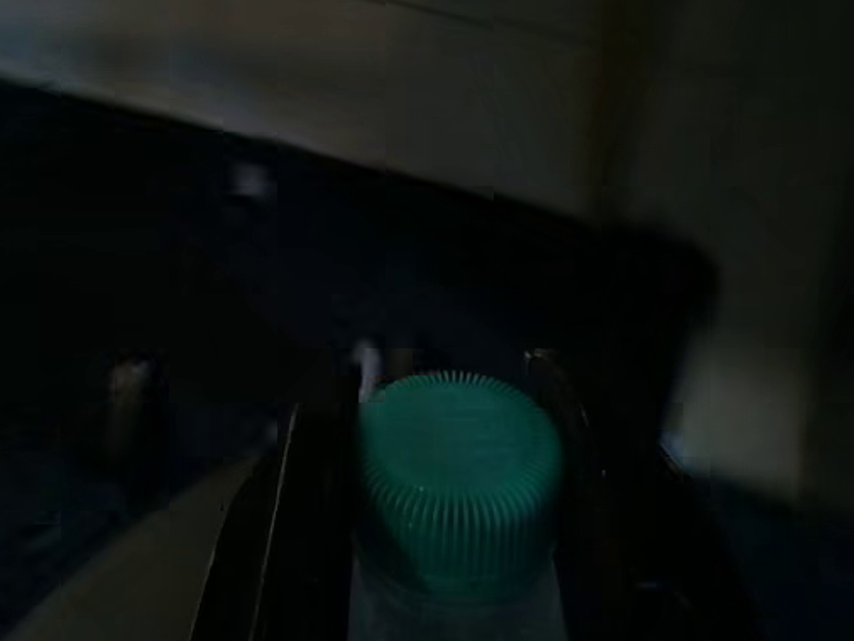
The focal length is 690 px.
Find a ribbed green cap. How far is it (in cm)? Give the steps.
Location: (459, 452)
Endpoints: (458, 599), (462, 374)
Size in the image = √((462 - 458)² + (599 - 374)²) = 225 px
True size ≈ 2.9 cm
Distance = focal length · true size / size in the image = 690 · 2.9 / 225 = 8.9 cm
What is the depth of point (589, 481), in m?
0.080
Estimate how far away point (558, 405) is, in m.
0.093
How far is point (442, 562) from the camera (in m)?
0.082
